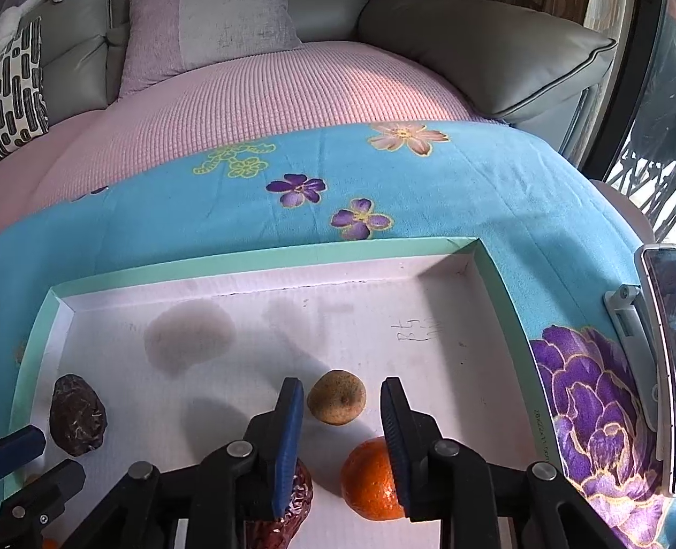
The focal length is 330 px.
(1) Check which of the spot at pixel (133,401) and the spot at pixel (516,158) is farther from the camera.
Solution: spot at pixel (516,158)
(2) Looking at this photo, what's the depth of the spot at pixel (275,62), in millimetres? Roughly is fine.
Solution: 485
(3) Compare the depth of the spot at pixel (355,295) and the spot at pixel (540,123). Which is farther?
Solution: spot at pixel (540,123)
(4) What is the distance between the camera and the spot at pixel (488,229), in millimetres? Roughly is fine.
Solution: 223
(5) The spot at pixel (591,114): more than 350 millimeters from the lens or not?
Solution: yes
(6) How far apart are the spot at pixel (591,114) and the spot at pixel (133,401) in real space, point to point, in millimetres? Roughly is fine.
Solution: 902
